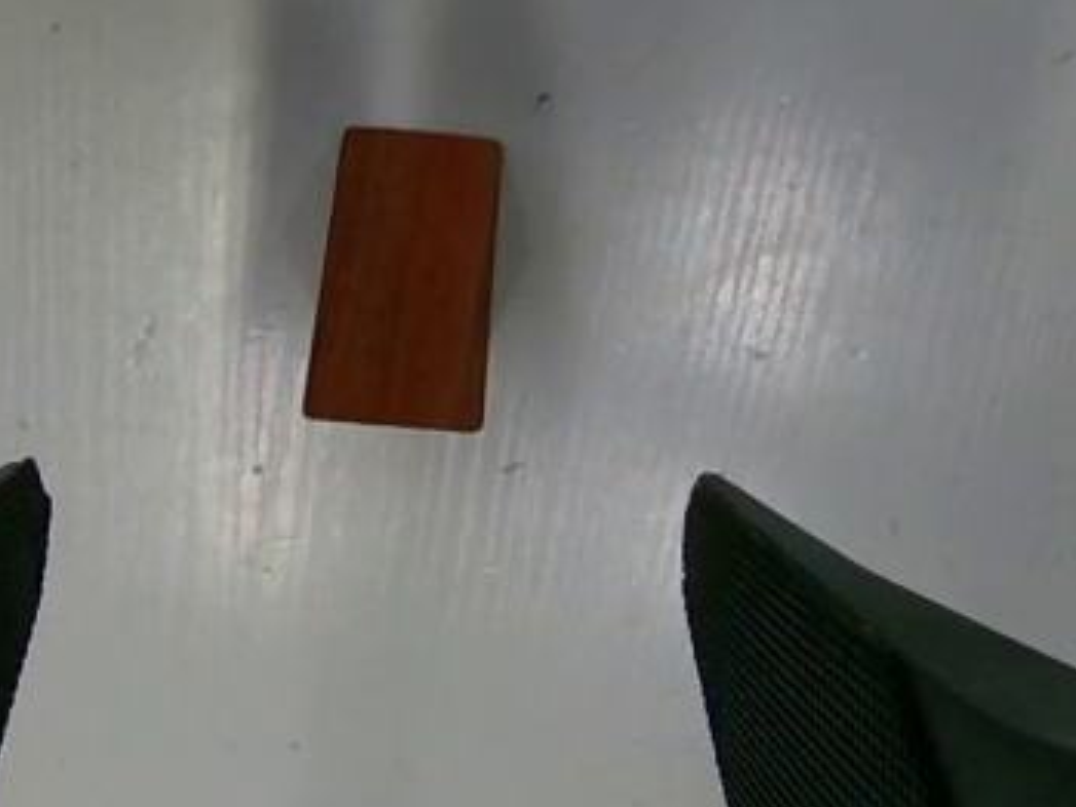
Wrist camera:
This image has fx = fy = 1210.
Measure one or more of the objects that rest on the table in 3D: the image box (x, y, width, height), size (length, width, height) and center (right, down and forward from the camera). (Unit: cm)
- reddish-brown wooden block: [302, 129, 201, 302]; [4.2, 2.9, 4.2]; [-2.2, -2.3, 20.7] cm

